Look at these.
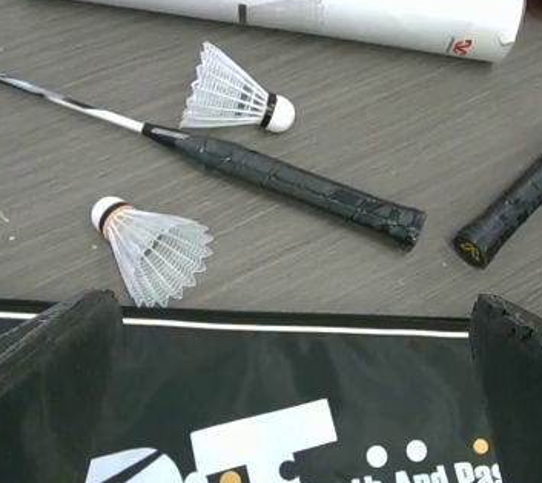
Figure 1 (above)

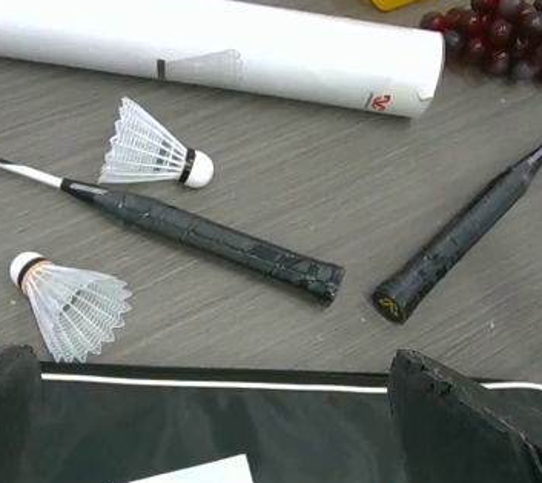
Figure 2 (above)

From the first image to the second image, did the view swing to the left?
no
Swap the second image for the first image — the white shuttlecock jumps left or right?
right
